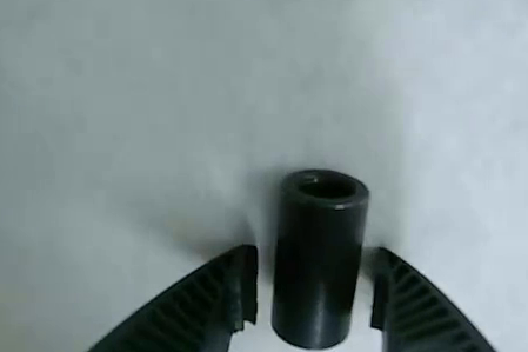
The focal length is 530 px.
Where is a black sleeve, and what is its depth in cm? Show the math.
Pixel: (320, 260)
Endpoints: (311, 348), (326, 170)
Apparent size = √((326 − 311)² + (348 − 170)²) = 179 px
True size ≈ 4.4 cm
Distance from the camera = focal length × true size / apparent size = 530 × 4.4 / 179 = 13.0 cm
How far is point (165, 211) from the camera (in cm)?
13.8
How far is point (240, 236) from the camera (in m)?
0.141
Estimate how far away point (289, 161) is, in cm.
13.1
